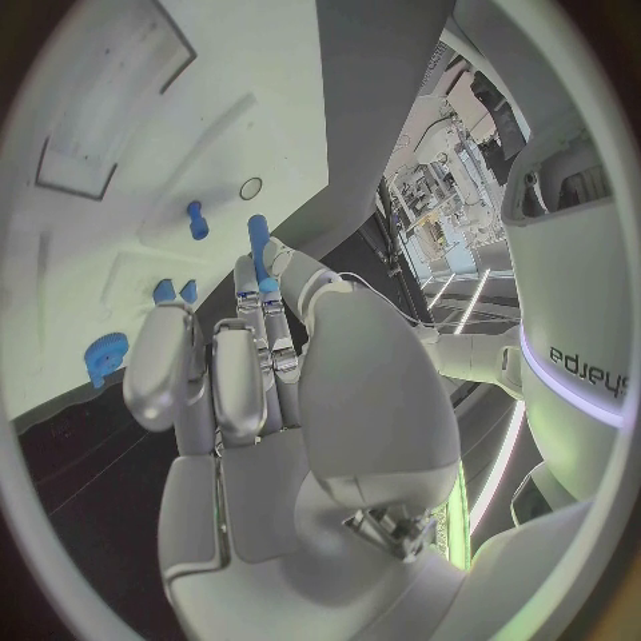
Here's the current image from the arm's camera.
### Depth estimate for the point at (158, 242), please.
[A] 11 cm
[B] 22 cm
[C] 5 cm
A

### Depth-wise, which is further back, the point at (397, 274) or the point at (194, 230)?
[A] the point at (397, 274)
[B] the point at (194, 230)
A

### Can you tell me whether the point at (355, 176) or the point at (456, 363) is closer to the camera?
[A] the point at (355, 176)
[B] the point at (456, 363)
A

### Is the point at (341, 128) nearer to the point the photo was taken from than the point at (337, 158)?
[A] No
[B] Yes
B

